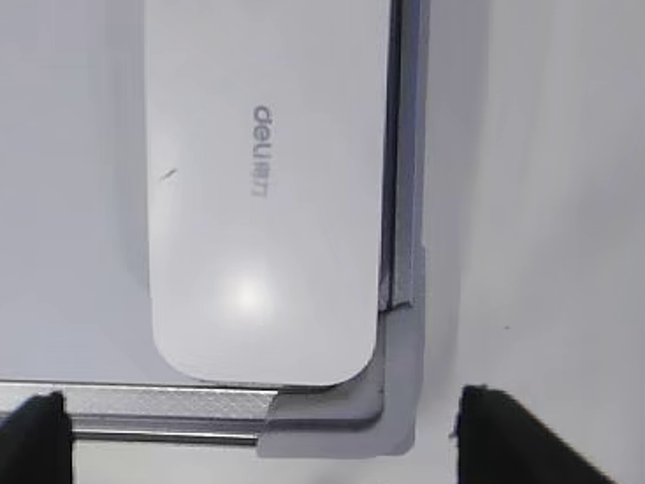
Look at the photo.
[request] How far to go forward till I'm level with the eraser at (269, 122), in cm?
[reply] About 11.3 centimeters.
